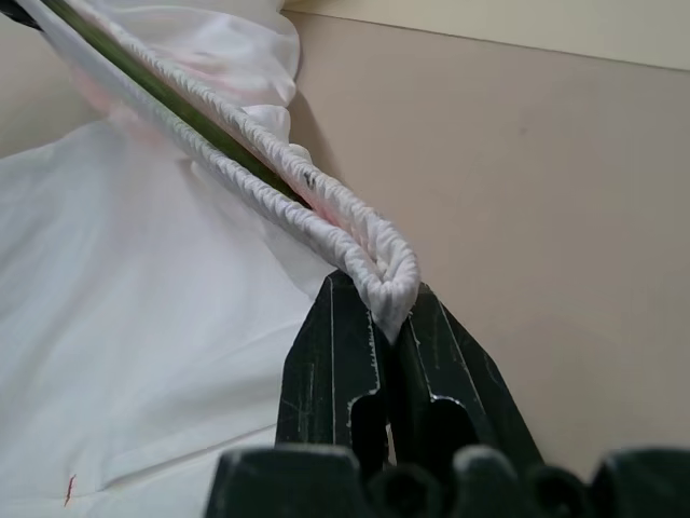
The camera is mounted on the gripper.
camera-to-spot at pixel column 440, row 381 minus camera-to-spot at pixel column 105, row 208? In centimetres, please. -19.6 cm.
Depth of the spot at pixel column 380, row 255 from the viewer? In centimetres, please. 7.5 cm.
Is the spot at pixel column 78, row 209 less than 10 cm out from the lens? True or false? False.
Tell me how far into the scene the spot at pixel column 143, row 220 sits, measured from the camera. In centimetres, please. 24.6 cm.
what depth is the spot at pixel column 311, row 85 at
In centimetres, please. 30.6 cm.
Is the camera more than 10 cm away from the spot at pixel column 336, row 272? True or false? False.
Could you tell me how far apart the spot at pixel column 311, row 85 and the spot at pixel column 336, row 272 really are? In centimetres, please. 26.2 cm.
